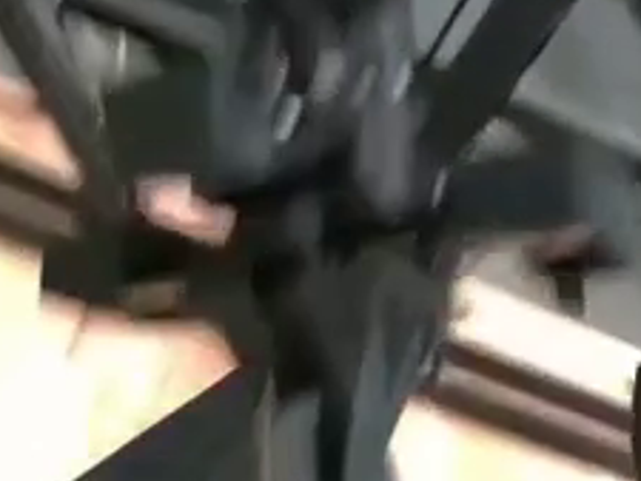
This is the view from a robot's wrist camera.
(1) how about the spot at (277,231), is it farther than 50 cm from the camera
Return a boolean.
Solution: False
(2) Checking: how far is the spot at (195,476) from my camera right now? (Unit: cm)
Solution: Close to 7.5 cm.
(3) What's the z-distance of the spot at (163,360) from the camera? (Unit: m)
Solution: I'd estimate 0.641 m.
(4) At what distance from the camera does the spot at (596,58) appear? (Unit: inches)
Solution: About 43.6 in.
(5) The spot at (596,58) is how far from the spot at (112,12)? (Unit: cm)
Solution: It's about 58.0 cm.
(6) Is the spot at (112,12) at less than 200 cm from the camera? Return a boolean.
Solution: True
